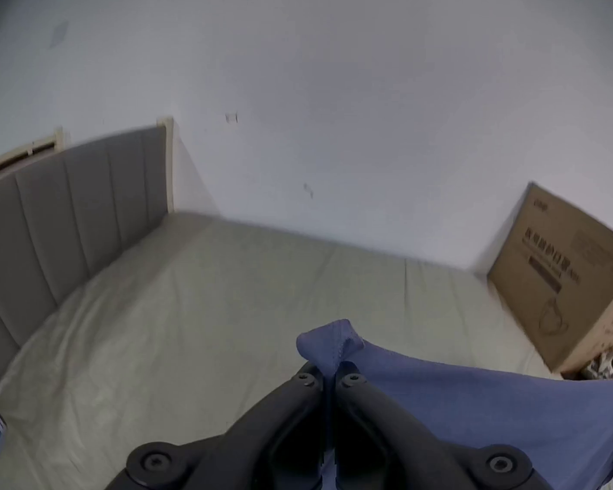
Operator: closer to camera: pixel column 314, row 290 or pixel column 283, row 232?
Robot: pixel column 314, row 290
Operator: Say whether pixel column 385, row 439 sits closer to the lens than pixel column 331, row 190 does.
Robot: Yes
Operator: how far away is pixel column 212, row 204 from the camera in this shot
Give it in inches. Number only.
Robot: 38
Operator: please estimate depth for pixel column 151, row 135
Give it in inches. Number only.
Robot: 29
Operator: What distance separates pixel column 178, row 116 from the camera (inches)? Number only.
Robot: 32
